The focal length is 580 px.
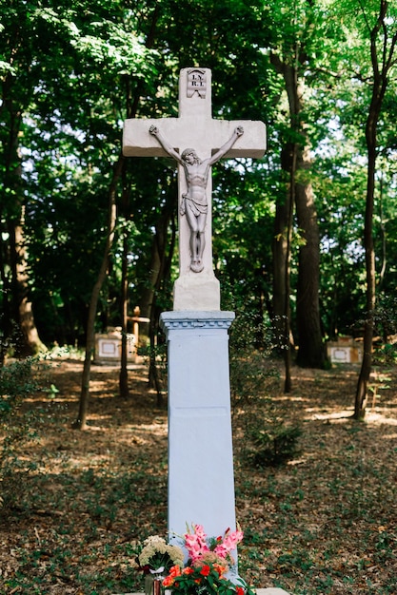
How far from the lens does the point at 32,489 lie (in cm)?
753

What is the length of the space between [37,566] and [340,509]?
3492 mm

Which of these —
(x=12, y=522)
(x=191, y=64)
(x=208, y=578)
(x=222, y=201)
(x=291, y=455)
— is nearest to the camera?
(x=208, y=578)

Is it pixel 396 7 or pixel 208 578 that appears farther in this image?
pixel 396 7

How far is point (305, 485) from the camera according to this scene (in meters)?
7.77

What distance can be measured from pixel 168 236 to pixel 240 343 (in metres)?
10.6

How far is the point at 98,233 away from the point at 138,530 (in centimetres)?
806

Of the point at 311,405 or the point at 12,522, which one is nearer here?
the point at 12,522

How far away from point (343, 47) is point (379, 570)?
11.0 metres

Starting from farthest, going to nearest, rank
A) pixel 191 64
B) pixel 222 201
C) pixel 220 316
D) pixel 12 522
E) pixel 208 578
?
1. pixel 222 201
2. pixel 191 64
3. pixel 12 522
4. pixel 220 316
5. pixel 208 578

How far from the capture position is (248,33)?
10.2 meters

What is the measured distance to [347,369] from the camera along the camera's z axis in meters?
17.2

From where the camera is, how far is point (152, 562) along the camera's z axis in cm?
357

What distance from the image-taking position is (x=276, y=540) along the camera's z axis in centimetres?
614

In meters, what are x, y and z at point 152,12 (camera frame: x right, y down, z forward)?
(-0.87, -5.44, 11.15)

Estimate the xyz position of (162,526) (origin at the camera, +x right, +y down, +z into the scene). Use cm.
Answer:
(-40, 254, 650)

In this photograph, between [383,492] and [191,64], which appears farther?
[191,64]

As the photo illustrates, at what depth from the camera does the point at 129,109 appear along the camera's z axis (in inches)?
428

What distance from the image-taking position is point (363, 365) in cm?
1031

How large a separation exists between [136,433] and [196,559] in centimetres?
689

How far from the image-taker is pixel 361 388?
10.5 metres

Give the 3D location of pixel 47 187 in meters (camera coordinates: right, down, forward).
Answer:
(-3.69, -2.68, 14.25)

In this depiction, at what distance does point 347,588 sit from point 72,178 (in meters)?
16.9
